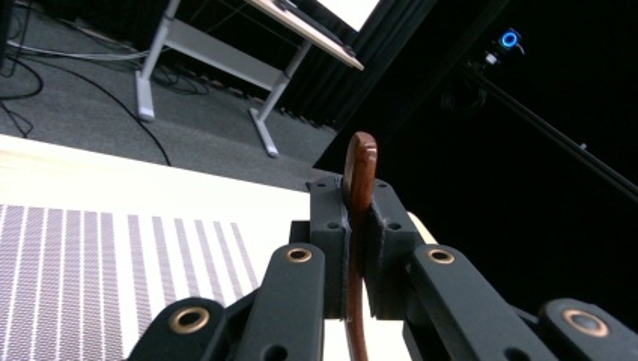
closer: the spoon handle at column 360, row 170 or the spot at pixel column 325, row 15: the spoon handle at column 360, row 170
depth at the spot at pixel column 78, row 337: 0.23 metres
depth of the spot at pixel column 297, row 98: 2.60 metres
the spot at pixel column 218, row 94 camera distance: 2.24 metres
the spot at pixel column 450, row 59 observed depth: 1.55 metres
